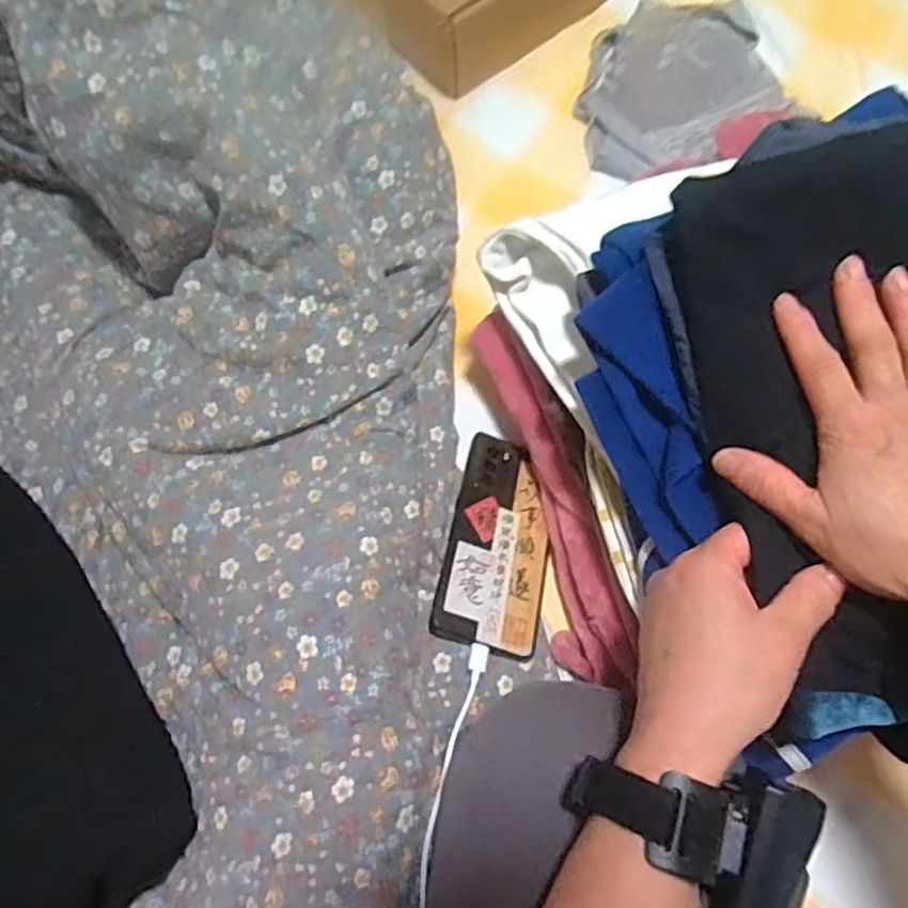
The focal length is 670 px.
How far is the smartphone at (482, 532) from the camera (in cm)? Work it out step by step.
Opposite edges: (514, 444), (468, 645)
Physical size parallel to the image plane ≈ 14.7 cm
Size in pixels = √((514 − 468)² + (645 − 444)²) = 206 px
Distance = focal length × physical size ÷ size in pixels = 670 × 14.7 ÷ 206 = 47.8 cm
